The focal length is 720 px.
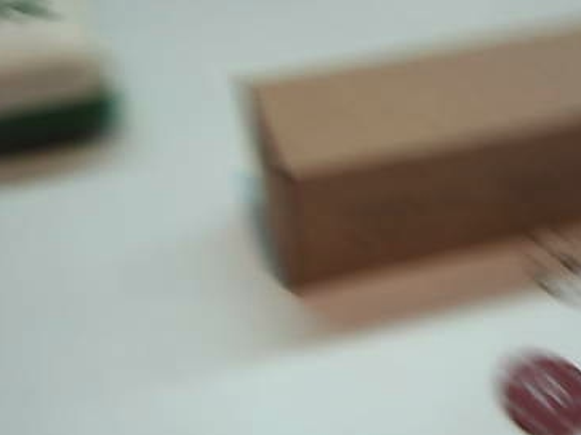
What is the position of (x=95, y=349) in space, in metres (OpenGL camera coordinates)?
(-0.083, -0.056, -0.310)

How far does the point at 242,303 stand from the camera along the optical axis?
1.063ft

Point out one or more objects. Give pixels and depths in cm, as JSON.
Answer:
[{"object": "white-and-green rounded case", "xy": [16, 55], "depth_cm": 35.7}, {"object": "dark red chip", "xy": [551, 399], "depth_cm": 28.6}, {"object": "white chip", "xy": [570, 269], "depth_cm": 33.1}, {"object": "long brown rectangular box", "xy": [544, 125], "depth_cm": 29.7}]

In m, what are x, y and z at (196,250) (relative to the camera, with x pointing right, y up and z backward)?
(-0.045, -0.016, -0.346)

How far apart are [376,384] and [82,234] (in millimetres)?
160

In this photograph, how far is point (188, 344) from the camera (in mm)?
310

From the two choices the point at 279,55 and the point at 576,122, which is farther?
the point at 279,55

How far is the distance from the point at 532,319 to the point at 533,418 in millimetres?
49

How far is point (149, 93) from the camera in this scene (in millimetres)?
428

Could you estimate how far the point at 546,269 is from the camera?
0.332 metres

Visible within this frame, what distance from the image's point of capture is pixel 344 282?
1.079 feet

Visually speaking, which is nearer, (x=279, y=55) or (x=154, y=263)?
(x=154, y=263)

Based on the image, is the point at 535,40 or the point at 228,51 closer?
the point at 535,40

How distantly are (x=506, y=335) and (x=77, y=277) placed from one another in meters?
0.194

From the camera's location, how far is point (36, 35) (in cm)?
36.0

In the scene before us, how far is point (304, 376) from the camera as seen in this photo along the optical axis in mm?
298

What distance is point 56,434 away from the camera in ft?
0.931

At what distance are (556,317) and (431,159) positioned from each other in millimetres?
93
